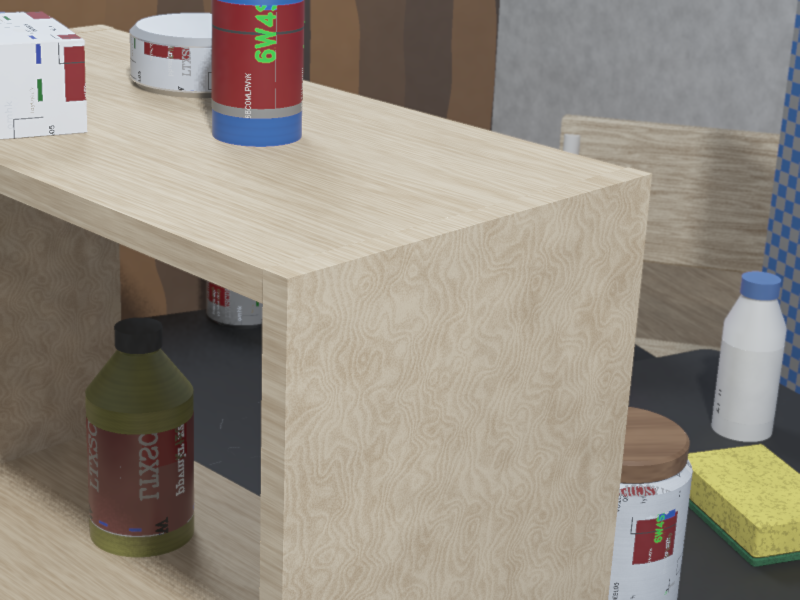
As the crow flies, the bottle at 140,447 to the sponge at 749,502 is 416 mm.
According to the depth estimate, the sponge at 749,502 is 1058 mm from the camera.
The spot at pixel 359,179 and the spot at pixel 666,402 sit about 611 mm from each other.
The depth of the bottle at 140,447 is 965 mm.
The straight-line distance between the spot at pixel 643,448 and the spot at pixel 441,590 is 211 mm.
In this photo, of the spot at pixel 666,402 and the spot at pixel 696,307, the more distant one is the spot at pixel 696,307.
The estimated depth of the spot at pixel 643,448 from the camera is 909 mm.
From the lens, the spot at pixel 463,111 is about 1601 mm away.
